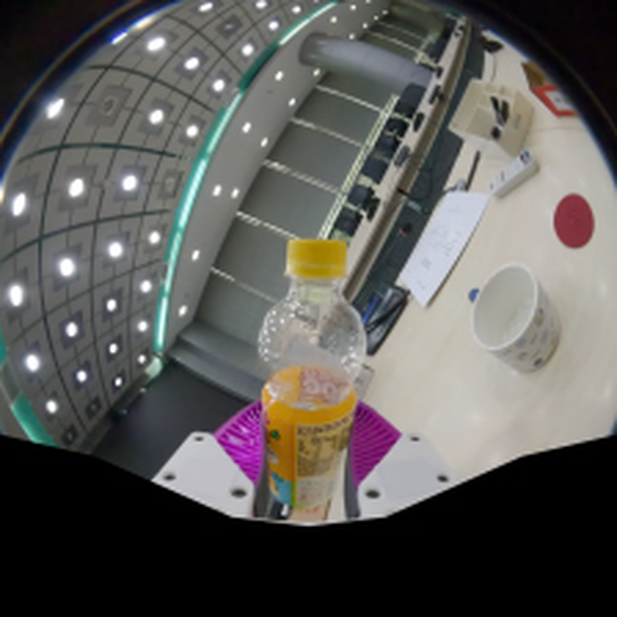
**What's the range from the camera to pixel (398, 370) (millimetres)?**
483 millimetres

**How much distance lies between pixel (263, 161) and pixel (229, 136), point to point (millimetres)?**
1896 millimetres

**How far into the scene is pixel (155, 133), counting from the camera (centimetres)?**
149.2 centimetres

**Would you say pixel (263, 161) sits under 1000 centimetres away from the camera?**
yes

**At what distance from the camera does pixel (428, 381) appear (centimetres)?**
36.2 centimetres

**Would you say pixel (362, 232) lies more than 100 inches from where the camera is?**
no

